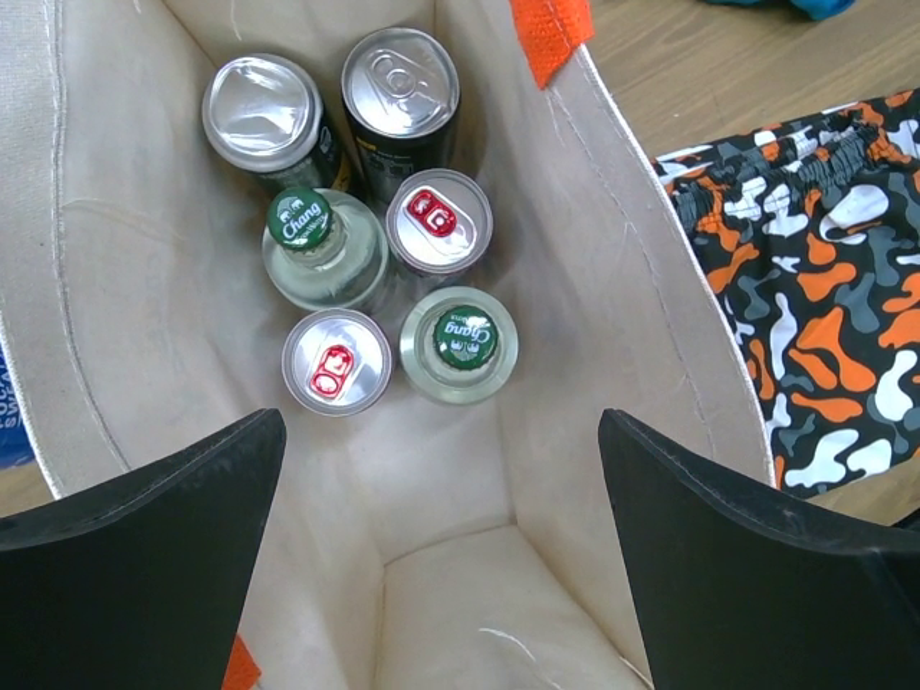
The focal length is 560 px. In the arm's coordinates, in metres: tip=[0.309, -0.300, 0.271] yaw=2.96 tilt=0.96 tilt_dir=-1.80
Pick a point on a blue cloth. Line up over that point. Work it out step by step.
Blue cloth: pixel (15, 442)
Spot straight below the gripper: (429, 407)
Gap right in the picture ~ -0.190 m
Gap up in the picture ~ -0.013 m
Picture right, in the arm's axes = (cos(yaw), sin(yaw)) = (cos(2.96), sin(2.96)) = (-0.984, 0.181)
Picture up, in the arm's axes = (-sin(yaw), cos(yaw)) = (-0.181, -0.984)
Move = gap right * picture right + gap up * picture up = -0.190 * (-0.984, 0.181) + (-0.013) * (-0.181, -0.984) = (0.189, -0.022) m
New position = tip + move = (0.309, -0.300) + (0.189, -0.022) = (0.498, -0.322) m
Length of the move = sqrt(0.189**2 + (-0.022)**2) = 0.190 m
Lined up before the move (within 0.02 m)? 0.190 >= 0.02, so no
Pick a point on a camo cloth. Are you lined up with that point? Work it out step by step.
Camo cloth: pixel (799, 212)
Spot straight below the gripper: (429, 407)
Gap right in the picture ~ 0.260 m
Gap up in the picture ~ 0.137 m
Picture right, in the arm's axes = (cos(yaw), sin(yaw)) = (cos(2.96), sin(2.96)) = (-0.984, 0.181)
Picture up, in the arm's axes = (-sin(yaw), cos(yaw)) = (-0.181, -0.984)
Move = gap right * picture right + gap up * picture up = 0.260 * (-0.984, 0.181) + 0.137 * (-0.181, -0.984) = (-0.281, -0.088) m
New position = tip + move = (0.309, -0.300) + (-0.281, -0.088) = (0.028, -0.388) m
Length of the move = sqrt((-0.281)**2 + (-0.088)**2) = 0.294 m
Lined up (within 0.02 m)? 0.294 >= 0.02, so no
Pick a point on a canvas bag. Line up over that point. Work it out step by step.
Canvas bag: pixel (442, 552)
Spot straight below the gripper: (429, 407)
Gap right in the picture ~ 0.007 m
Gap up in the picture ~ -0.087 m
Picture right, in the arm's axes = (cos(yaw), sin(yaw)) = (cos(2.96), sin(2.96)) = (-0.984, 0.181)
Picture up, in the arm's axes = (-sin(yaw), cos(yaw)) = (-0.181, -0.984)
Move = gap right * picture right + gap up * picture up = 0.007 * (-0.984, 0.181) + (-0.087) * (-0.181, -0.984) = (0.009, 0.087) m
New position = tip + move = (0.309, -0.300) + (0.009, 0.087) = (0.318, -0.213) m
Length of the move = sqrt(0.009**2 + 0.087**2) = 0.087 m
Lined up before the move (within 0.02 m)? 0.087 >= 0.02, so no
